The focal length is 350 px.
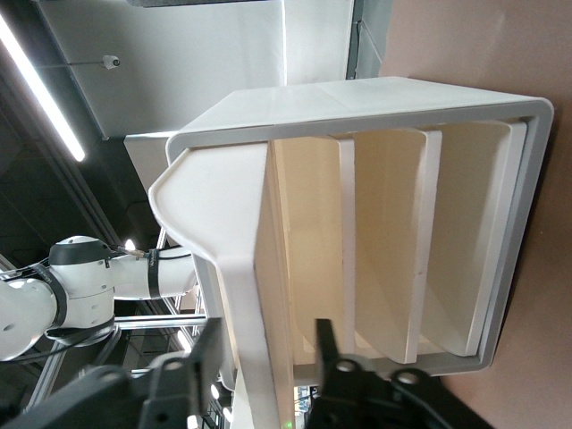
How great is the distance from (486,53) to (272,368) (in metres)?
0.37

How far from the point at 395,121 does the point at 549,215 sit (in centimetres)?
14.9

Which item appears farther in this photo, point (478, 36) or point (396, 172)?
point (478, 36)

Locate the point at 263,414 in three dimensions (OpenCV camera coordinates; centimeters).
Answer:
(-1.2, 9.0, 15.7)

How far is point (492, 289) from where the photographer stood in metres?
0.33

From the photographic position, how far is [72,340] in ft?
1.66

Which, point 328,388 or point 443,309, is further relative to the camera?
point 443,309

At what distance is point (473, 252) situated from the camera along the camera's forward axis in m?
0.34

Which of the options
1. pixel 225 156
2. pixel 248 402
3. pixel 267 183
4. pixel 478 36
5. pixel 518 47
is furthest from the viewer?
pixel 478 36

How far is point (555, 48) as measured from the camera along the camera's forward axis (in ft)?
0.86

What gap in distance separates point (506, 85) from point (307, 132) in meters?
0.21

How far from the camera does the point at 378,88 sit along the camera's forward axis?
0.41m

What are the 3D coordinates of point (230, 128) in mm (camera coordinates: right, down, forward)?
(-43, -67, 256)

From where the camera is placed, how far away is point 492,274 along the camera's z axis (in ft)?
1.07

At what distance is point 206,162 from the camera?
9.48 inches

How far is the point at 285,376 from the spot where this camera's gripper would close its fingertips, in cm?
8.1

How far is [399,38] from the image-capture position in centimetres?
58.3

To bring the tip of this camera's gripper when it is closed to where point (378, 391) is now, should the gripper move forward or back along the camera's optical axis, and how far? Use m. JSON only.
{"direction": "back", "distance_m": 0.054}

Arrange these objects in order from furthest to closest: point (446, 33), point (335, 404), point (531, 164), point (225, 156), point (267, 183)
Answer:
point (446, 33) → point (531, 164) → point (225, 156) → point (267, 183) → point (335, 404)

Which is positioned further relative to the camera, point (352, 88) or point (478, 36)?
point (352, 88)

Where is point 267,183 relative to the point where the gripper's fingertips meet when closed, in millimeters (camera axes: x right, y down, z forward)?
(-3, -84, 55)

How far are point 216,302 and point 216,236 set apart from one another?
0.18 metres

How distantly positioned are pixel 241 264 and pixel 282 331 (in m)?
0.13

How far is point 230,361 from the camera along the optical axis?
0.28m

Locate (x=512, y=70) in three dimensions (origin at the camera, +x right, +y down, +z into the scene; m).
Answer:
(0.202, -0.134, 0.309)

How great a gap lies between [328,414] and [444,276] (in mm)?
321

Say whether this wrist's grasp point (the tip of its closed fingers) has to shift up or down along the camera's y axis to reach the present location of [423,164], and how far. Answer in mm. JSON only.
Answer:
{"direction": "up", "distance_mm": 106}
